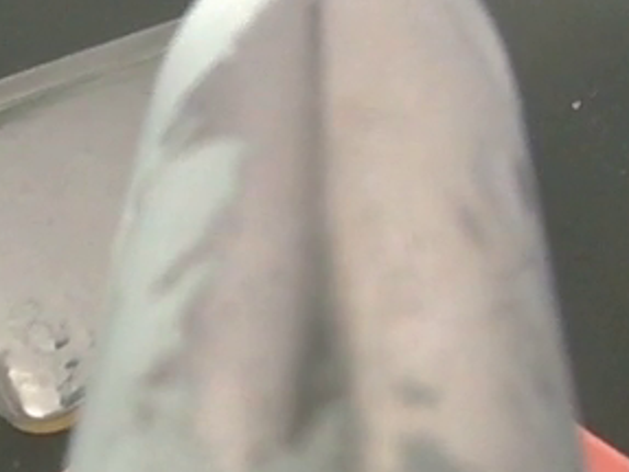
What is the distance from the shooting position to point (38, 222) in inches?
15.22

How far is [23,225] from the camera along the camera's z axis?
386 mm

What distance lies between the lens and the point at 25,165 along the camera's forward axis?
0.411 metres

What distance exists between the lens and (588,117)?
429 mm

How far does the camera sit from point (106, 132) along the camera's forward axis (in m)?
0.425

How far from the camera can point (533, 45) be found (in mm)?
469

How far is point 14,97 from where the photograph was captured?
0.444 m

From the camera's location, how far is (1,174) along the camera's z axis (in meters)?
0.408

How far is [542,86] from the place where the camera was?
446mm
